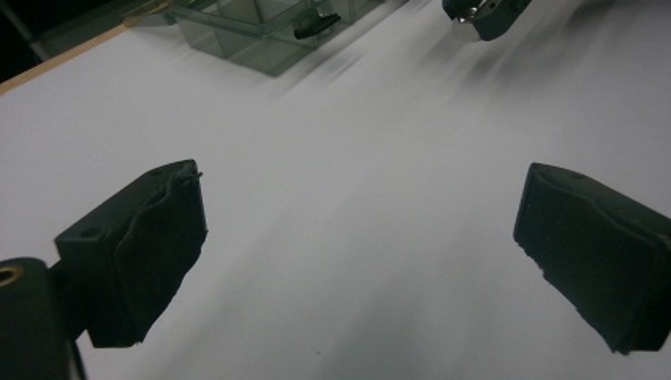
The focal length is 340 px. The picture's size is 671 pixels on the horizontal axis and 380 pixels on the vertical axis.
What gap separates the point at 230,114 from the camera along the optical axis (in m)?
0.243

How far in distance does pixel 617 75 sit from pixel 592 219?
0.653 feet

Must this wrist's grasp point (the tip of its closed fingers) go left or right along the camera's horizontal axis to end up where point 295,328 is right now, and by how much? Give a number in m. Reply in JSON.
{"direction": "left", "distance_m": 0.026}

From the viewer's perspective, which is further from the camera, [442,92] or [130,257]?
[442,92]

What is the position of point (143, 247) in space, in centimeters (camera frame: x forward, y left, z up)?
(7.2, 4.0, -1.2)

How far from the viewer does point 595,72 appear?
213 millimetres

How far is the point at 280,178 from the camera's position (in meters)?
0.193

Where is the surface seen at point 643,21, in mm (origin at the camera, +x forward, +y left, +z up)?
(242, -218, 119)

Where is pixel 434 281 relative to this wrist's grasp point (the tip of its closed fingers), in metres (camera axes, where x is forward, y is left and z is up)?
(0.028, -0.030, -0.035)

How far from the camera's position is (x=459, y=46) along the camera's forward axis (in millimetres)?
257

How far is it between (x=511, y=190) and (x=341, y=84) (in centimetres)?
13.9

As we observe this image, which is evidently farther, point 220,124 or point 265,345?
point 220,124

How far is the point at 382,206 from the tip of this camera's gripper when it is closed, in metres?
0.059

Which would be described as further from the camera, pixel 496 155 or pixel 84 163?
pixel 84 163

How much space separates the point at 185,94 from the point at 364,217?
19.4 cm

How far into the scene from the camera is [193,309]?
148mm

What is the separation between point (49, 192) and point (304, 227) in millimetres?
175

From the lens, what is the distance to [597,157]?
16.8 cm

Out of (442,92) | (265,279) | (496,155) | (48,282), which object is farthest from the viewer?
(442,92)

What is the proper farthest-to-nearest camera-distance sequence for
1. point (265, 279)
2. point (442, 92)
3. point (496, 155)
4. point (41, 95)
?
point (41, 95) > point (442, 92) > point (496, 155) > point (265, 279)

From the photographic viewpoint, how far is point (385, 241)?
0.510 ft

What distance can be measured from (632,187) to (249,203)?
18.2 cm

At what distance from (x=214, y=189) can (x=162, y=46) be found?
23.5 cm

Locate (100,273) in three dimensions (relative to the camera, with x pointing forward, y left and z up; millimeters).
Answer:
(65, 45, -16)

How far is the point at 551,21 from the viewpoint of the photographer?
0.858ft

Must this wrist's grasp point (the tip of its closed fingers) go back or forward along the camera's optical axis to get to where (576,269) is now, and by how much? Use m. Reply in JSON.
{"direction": "back", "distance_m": 0.038}

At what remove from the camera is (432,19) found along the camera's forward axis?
0.960 ft
